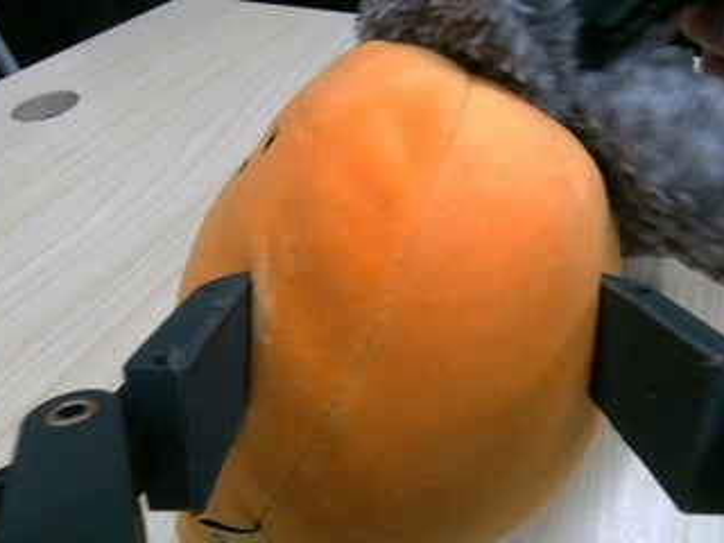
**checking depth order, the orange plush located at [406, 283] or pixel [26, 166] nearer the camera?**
The orange plush located at [406, 283].

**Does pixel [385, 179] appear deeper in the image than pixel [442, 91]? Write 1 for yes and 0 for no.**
0

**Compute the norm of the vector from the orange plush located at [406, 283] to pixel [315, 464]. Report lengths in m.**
0.03 m.

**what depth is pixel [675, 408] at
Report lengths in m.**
0.07 m.

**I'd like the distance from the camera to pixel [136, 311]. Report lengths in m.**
0.23 m.

